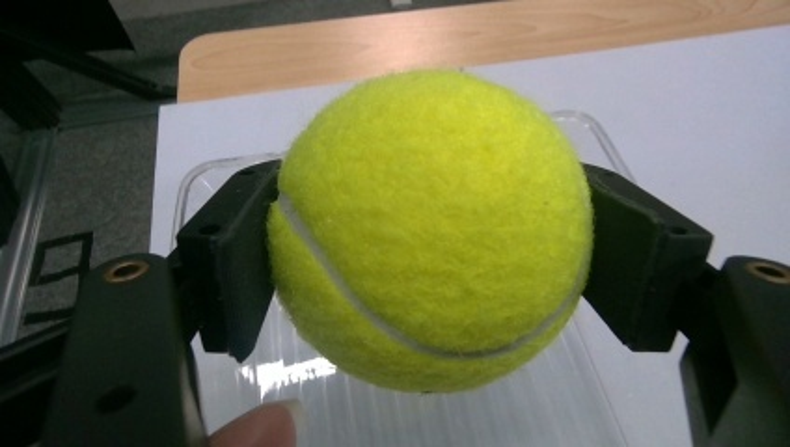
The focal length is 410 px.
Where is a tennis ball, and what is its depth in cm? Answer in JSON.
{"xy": [429, 226], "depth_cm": 7.1}
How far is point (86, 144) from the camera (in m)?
1.08
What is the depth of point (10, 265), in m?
0.88
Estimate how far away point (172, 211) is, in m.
0.22
